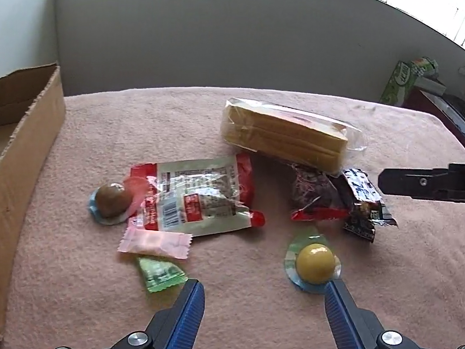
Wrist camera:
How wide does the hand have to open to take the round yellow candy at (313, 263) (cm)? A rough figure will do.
3
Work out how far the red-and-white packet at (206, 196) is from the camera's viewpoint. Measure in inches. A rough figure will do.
8
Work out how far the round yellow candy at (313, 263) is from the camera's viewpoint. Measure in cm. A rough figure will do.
18
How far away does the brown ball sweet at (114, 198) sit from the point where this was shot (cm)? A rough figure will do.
18
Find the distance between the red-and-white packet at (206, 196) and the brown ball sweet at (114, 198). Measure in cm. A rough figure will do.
7
